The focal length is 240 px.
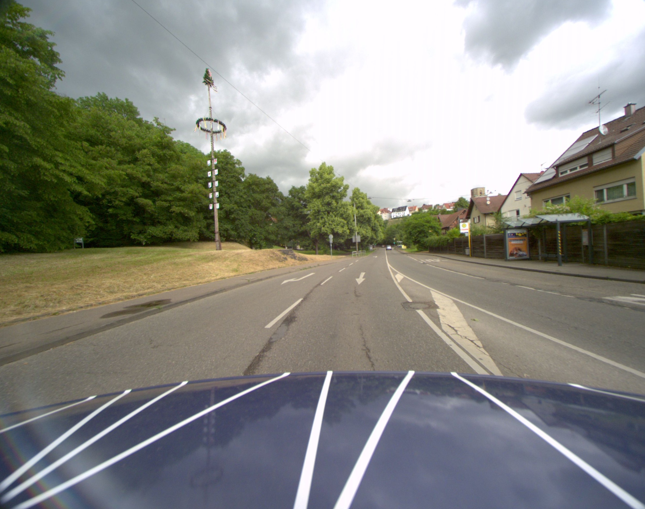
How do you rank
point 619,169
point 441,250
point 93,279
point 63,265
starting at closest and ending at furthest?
1. point 93,279
2. point 63,265
3. point 619,169
4. point 441,250

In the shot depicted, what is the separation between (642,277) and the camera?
8.16m

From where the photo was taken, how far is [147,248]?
25.2 meters

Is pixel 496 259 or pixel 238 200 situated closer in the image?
pixel 496 259

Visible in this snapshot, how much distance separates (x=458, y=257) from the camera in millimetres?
23837

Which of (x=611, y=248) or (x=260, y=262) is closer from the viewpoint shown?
(x=611, y=248)

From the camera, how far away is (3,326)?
18.0 ft

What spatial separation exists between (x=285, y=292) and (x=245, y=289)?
2158mm

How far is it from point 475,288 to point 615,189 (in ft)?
65.3

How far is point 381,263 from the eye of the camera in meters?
23.9

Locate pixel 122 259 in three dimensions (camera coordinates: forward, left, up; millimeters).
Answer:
(16239, 13022, -292)

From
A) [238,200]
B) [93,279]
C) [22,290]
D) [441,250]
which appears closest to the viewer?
[22,290]

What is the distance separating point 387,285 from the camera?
1016cm

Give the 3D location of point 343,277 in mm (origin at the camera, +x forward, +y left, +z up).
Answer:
(13663, -1195, -1294)

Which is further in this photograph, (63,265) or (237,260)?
(237,260)

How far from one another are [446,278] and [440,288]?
10.4ft

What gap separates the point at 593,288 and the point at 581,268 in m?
4.92

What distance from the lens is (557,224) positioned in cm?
1181

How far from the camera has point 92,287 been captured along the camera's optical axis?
28.8 ft

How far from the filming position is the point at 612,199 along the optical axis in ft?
58.1

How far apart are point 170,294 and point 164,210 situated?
28.0 metres

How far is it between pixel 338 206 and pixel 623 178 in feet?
93.9

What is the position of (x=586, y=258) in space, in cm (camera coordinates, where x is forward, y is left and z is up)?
(1221, -1385, -21)
